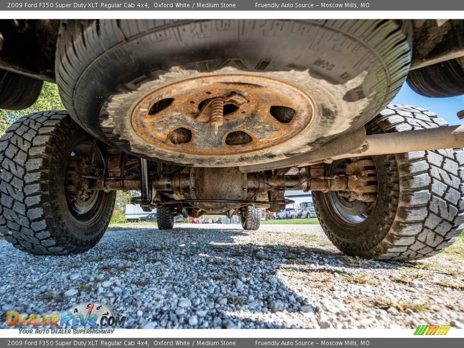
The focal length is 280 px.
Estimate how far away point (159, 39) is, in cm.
55.0
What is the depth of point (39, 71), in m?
0.803
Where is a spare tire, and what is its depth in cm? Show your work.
Pixel: (239, 63)
Endpoints: (60, 89), (406, 75)
Apparent size = √((406 - 60)² + (89 - 75)²) = 346 px
Actual size ≈ 78.0 cm
Depth = focal length · actual size / apparent size = 280 · 78.0 / 346 = 63.1 cm
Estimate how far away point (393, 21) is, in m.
0.571
